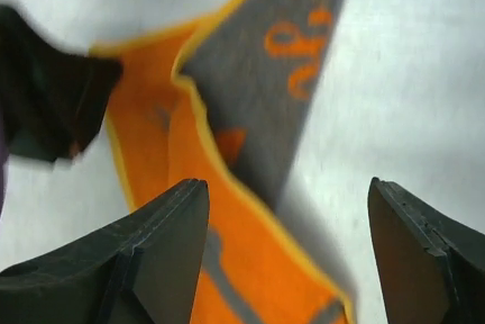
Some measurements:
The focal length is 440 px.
In this picture, the orange cloth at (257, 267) is left of the gripper or right? Use a full sentence. Answer: Compared with the jaws, the orange cloth is off to the left.
Would the gripper still be short of the orange cloth after advancing 21 mm in the direction it points? Answer: yes
